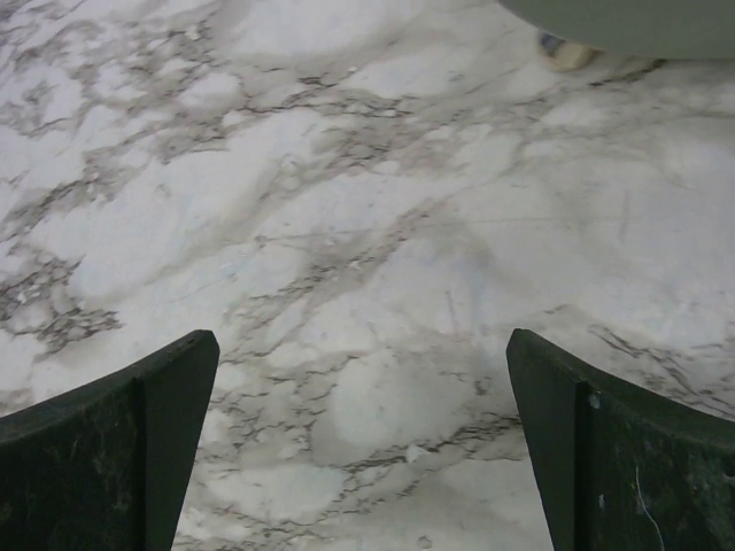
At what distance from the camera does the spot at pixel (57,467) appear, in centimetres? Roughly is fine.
roughly 8cm
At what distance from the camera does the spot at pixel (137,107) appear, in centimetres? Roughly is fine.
roughly 32cm
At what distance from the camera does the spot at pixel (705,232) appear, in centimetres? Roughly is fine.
roughly 19cm
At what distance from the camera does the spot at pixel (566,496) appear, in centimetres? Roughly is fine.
roughly 10cm
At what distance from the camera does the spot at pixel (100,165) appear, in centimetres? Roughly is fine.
roughly 33cm
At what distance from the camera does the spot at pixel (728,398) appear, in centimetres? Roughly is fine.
roughly 18cm
